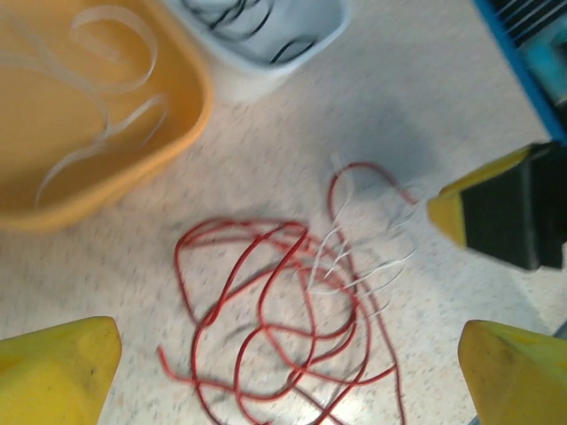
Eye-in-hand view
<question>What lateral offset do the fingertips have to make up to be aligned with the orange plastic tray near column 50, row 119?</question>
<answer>16.6 centimetres to the left</answer>
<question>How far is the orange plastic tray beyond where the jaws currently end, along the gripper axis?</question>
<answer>Roughly 16.9 centimetres</answer>
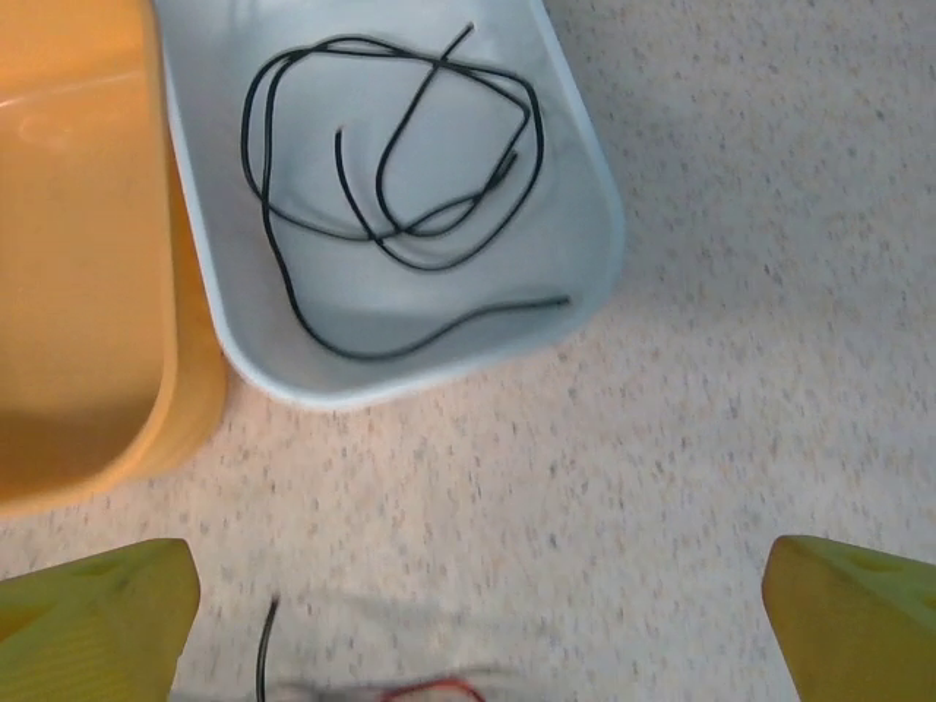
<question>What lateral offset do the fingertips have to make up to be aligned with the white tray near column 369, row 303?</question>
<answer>5.1 centimetres to the left</answer>
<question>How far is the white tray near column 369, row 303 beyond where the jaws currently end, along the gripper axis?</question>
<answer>Roughly 19.4 centimetres</answer>
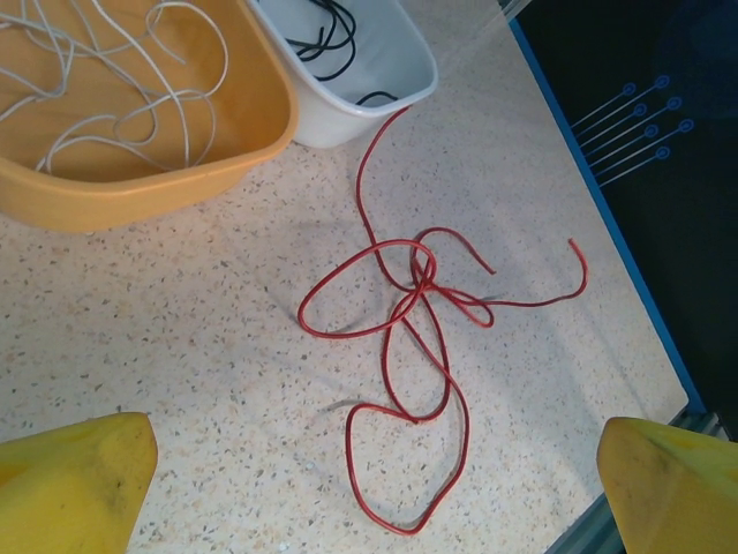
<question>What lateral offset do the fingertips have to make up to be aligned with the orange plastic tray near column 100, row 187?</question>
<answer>10.9 centimetres to the left</answer>
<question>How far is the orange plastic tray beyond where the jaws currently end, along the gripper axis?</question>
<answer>Roughly 10.3 centimetres</answer>
